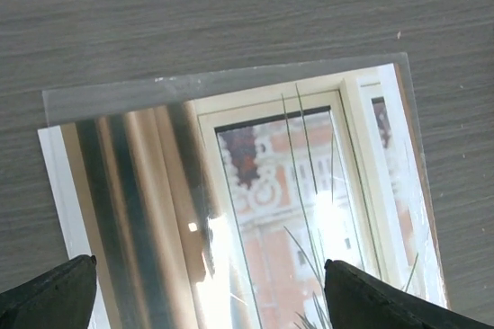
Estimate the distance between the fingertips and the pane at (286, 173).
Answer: Close to 0.187 m.
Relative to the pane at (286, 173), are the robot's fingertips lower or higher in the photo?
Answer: The robot's fingertips are lower in the photo.
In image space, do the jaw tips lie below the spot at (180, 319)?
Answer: No.
